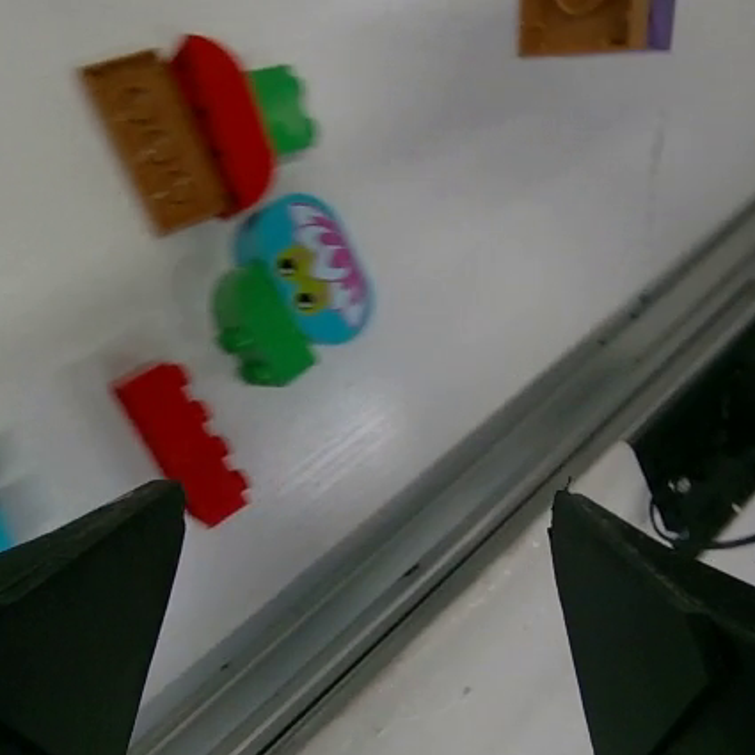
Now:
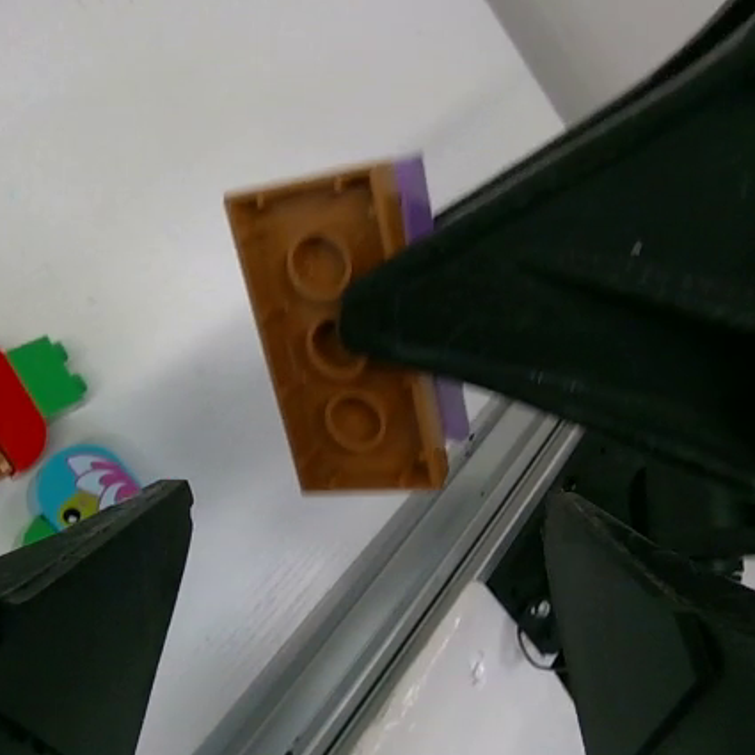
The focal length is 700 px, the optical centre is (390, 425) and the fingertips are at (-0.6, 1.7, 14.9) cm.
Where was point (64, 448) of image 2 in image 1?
[286, 194]
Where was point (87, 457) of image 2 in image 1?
[308, 209]
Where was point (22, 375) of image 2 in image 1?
[256, 102]
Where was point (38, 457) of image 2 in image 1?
[258, 198]
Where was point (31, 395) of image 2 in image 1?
[262, 126]
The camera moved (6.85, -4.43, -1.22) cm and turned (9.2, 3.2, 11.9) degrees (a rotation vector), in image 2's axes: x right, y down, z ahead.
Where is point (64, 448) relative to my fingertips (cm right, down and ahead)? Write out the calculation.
In image 1: (286, 194)
Lens distortion: small
With the camera's turn undone = (286, 194) rotated by (-9.2, -3.2, -11.9) degrees = (217, 340)
Parallax in x = 217 - 64 = 153 px
Pixels from centre = 217 - 390 = -173 px
Depth = (focal length · move right - pixels from centre · move ahead) / parallax = (700 · 6.85 - (-173) · (-1.22)) / 153 = (4795 - 211.06) / 153 = 4583.94 / 153 = 30.0 cm
Right of the camera = (x - centre x) · depth / focal length = (64 - 390) · 30.0 / 700 = -14.0 cm
Down from the camera = (y - centre y) · depth / focal length = (448 - 425) · 30.0 / 700 = 1.0 cm
Offset = (right, down, depth) - fingertips = (-14.0, 1.0, 30.0) - (-0.6, 1.7, 14.9) = (-13.4, -0.7, 15.1) cm
Between the fingers? no
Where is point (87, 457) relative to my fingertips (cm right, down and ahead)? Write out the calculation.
In image 1: (308, 209)
Lens distortion: small
With the camera's turn undone = (308, 209) rotated by (-9.2, -3.2, -11.9) degrees = (241, 350)
Parallax in x = 241 - 87 = 154 px
Pixels from centre = 241 - 390 = -149 px
Depth = (focal length · move right - pixels from centre · move ahead) / parallax = (700 · 6.85 - (-149) · (-1.22)) / 154 = (4795 - 181.78) / 154 = 4613.22 / 154 = 30.0 cm
Right of the camera = (x - centre x) · depth / focal length = (87 - 390) · 30.0 / 700 = -13.0 cm
Down from the camera = (y - centre y) · depth / focal length = (457 - 425) · 30.0 / 700 = 1.4 cm
Offset = (right, down, depth) - fingertips = (-13.0, 1.4, 30.0) - (-0.6, 1.7, 14.9) = (-12.4, -0.3, 15.1) cm
Between the fingers? no
